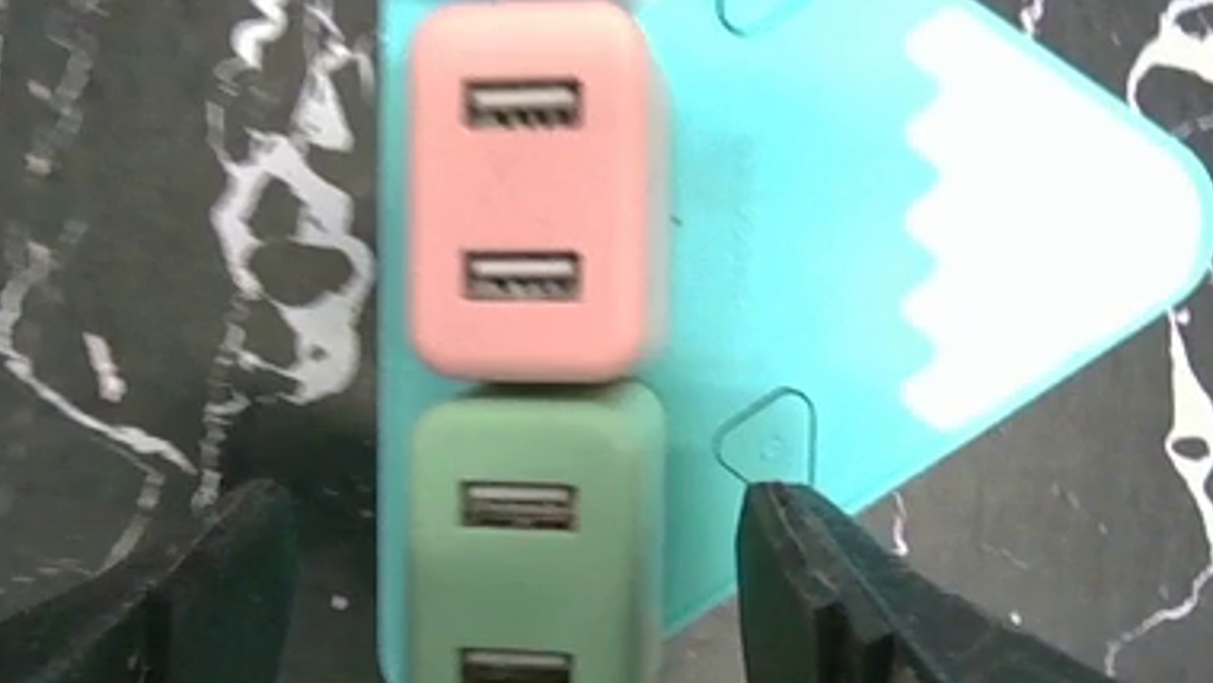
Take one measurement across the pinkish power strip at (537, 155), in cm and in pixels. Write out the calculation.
True size ≈ 4.4 cm
Edge pixels: (537, 1), (537, 381)
Size in pixels = 381 - 1 = 380 px
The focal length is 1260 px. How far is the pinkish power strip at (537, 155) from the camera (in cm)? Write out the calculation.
Depth = focal length · true size / size in pixels = 1260 · 4.4 / 380 = 14.6 cm
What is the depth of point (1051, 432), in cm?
22.0
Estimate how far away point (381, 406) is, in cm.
19.3
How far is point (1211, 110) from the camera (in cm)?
22.0
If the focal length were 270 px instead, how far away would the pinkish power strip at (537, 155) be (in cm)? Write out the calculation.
Depth = focal length · true size / size in pixels = 270 · 4.4 / 380 = 3.1 cm
